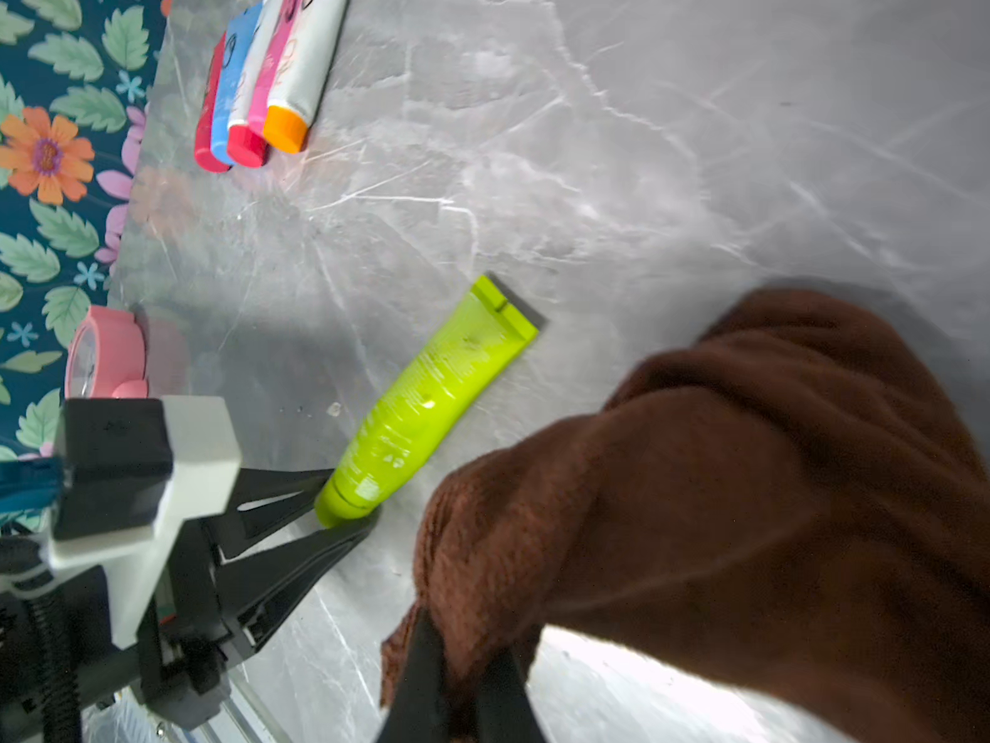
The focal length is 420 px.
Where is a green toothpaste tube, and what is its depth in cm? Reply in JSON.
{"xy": [469, 351], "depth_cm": 19.7}
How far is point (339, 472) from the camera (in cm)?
22.8
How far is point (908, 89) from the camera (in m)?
0.134
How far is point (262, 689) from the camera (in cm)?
28.5
